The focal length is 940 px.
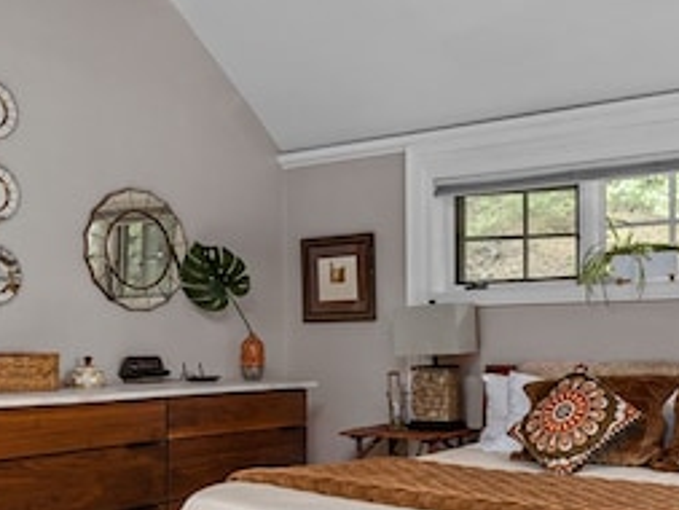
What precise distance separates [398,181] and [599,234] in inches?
45.3

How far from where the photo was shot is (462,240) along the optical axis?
16.0 ft

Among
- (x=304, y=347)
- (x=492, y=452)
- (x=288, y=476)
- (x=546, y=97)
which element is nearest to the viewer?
(x=288, y=476)

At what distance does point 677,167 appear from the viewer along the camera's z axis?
4039 mm

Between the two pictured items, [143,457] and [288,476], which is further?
[143,457]

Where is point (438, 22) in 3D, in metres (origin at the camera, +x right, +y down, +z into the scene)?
(0.45, -1.01, 4.25)

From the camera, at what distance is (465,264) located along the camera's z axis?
4.85 meters

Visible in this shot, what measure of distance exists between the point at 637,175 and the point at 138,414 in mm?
2413

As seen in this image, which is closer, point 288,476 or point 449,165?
point 288,476

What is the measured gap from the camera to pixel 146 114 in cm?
477

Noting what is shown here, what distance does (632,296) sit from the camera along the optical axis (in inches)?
163

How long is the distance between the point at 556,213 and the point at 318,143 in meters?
1.45

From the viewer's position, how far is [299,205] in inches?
213

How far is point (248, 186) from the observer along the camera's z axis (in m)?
5.24

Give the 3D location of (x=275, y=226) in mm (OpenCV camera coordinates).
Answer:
(-347, -145, 5391)

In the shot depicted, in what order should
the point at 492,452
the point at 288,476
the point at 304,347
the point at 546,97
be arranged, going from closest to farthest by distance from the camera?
the point at 288,476 → the point at 492,452 → the point at 546,97 → the point at 304,347

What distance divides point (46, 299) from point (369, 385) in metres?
1.68

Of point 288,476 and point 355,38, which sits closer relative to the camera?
point 288,476

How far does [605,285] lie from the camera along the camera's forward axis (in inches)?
166

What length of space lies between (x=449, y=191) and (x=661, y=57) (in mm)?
1287

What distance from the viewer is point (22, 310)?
4.19m

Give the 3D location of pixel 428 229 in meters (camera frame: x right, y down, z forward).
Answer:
(0.47, -0.12, 4.84)

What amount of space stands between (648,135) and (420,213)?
4.09 feet
